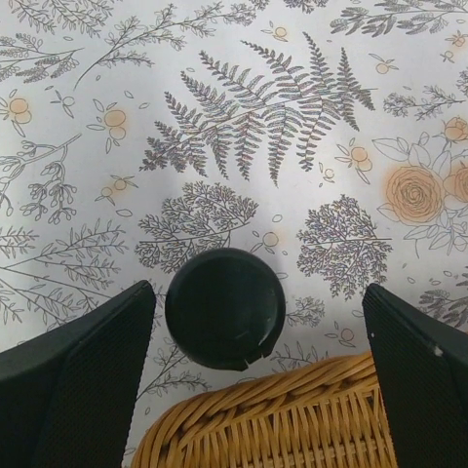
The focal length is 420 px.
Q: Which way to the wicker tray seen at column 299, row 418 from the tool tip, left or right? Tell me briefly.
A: Should be right.
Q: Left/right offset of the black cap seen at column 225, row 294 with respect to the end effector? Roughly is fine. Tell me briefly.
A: About 1 centimetre left, I think.
